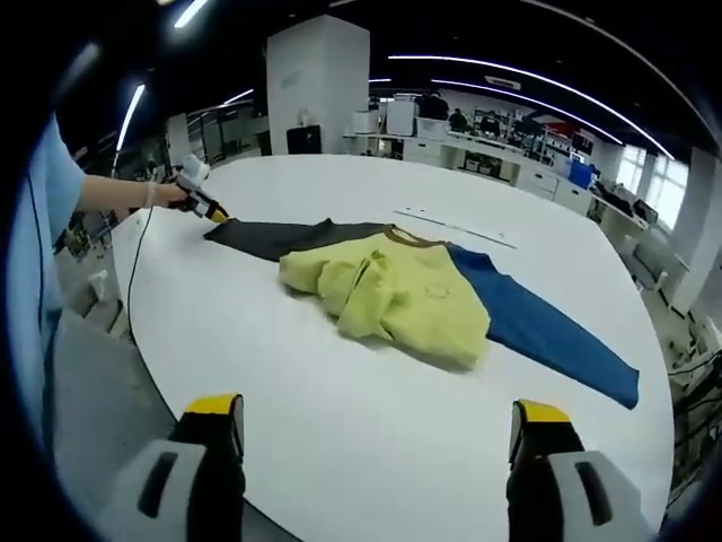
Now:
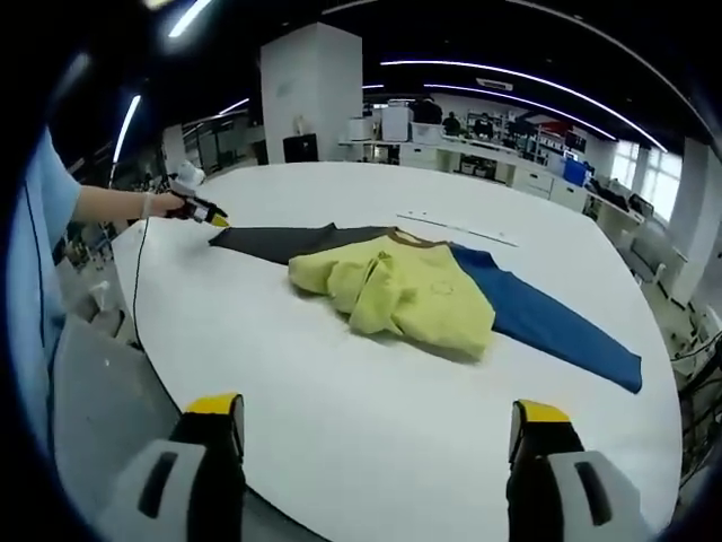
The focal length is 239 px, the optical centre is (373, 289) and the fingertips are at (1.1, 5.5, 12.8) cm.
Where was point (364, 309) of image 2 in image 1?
[353, 312]
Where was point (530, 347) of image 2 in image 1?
[524, 356]
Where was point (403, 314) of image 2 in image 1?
[393, 318]
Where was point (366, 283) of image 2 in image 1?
[356, 285]
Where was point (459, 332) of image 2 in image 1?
[452, 339]
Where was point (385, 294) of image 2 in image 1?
[375, 296]
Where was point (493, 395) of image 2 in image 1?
[486, 404]
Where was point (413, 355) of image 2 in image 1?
[403, 361]
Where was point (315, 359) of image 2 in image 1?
[303, 362]
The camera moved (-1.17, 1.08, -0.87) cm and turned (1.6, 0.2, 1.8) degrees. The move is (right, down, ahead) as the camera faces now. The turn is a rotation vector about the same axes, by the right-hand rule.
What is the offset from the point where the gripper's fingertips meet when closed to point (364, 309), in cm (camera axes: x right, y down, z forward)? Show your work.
In image 1: (353, 312)
Lens distortion: small
Without the rotation = (353, 312) rotated by (-1.6, -0.2, -1.8) degrees = (353, 319)
Disparity in x = 353 − 364 = -11 px
Pixels from centre = 353 − 373 = -20 px
Depth = (focal length × move right − pixels from centre × move ahead) ÷ disparity = (239 × (-1.17) − (-20) × (-0.87)) ÷ (-11) = (-279.63 − 17.4) ÷ (-11) = -297.03 ÷ (-11) = 27.0 cm
Right of the camera = (x − centre x) × depth ÷ focal length = (364 − 373) × 27.0 ÷ 239 = -1.0 cm
Down from the camera = (y − centre y) × depth ÷ focal length = (309 − 289) × 27.0 ÷ 239 = 2.3 cm
Offset = (right, down, depth) − fingertips = (-1.0, 2.3, 27.0) − (1.1, 5.5, 12.8) = (-2.1, -3.2, 14.2) cm
If I closed now, would that point be between the fingertips? no
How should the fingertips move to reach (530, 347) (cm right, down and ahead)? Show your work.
In image 1: (524, 356)
Lens distortion: too large to triangulate
Estimated depth ≈ 25.6 cm
Right of the camera ≈ 20.4 cm
Down from the camera ≈ 7.5 cm
Offset = (right, down, depth) − fingertips = (20.4, 7.5, 25.6) − (1.1, 5.5, 12.8) = (19.3, 2.0, 12.8) cm
If I closed now, would that point be between the fingertips? no
